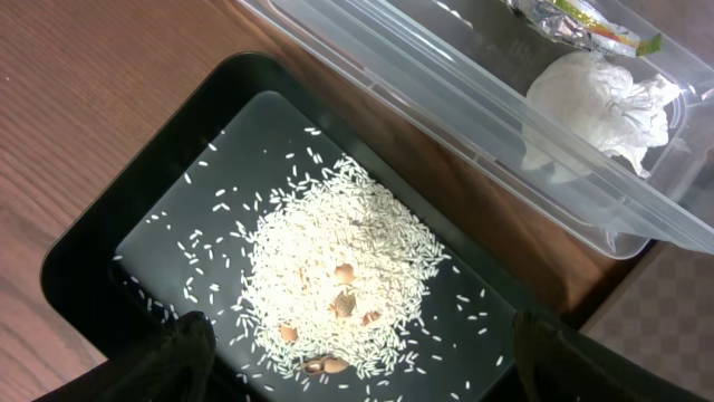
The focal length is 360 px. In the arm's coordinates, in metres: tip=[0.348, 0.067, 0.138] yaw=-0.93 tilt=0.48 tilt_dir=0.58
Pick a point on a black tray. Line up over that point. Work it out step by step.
Black tray: at (145, 207)
Spot straight below the gripper: (351, 259)
Gap right in the picture ≈ -0.136 m
Gap up in the picture ≈ 0.033 m
Picture right, in the arm's axes = (cos(yaw), sin(yaw)) = (cos(-0.93), sin(-0.93)) = (0.598, -0.802)
Picture up, in the arm's axes = (-sin(yaw), cos(yaw)) = (0.802, 0.598)
Move = gap right × picture right + gap up × picture up = -0.136 × (0.598, -0.802) + 0.033 × (0.802, 0.598) = (-0.055, 0.129) m
Target = tip + move = (0.348, 0.067) + (-0.055, 0.129) = (0.293, 0.196) m
Length of the move = √((-0.055)² + 0.129²) = 0.140 m
Lined up before the move (within 0.02 m)? 0.140 ≥ 0.02, so no
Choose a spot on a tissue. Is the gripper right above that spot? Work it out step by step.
Tissue: at (596, 95)
Spot straight below the gripper: (351, 259)
Gap right in the picture ≈ 0.137 m
Gap up in the picture ≈ 0.099 m
Picture right, in the arm's axes = (cos(yaw), sin(yaw)) = (cos(-0.93), sin(-0.93)) = (0.598, -0.802)
Picture up, in the arm's axes = (-sin(yaw), cos(yaw)) = (0.802, 0.598)
Move = gap right × picture right + gap up × picture up = 0.137 × (0.598, -0.802) + 0.099 × (0.802, 0.598) = (0.161, -0.051) m
Target = tip + move = (0.348, 0.067) + (0.161, -0.051) = (0.509, 0.016) m
Length of the move = √(0.161² + (-0.051)²) = 0.169 m
Lined up (within 0.02 m)? 0.169 ≥ 0.02, so no
